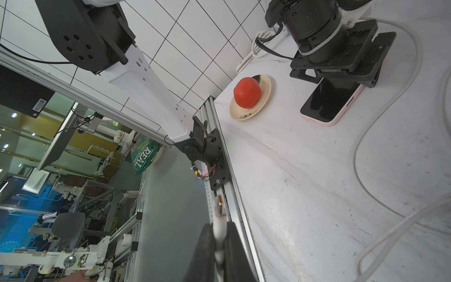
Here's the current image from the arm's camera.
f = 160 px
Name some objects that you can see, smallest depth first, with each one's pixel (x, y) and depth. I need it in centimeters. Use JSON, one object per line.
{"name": "pink smartphone", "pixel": [331, 98], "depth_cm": 31.1}
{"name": "red tomato", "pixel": [247, 92], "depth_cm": 44.0}
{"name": "white charging cable", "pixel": [255, 52], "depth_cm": 58.9}
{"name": "green plastic bag", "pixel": [145, 150], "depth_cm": 77.6}
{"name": "gray chair", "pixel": [69, 227], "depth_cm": 192.9}

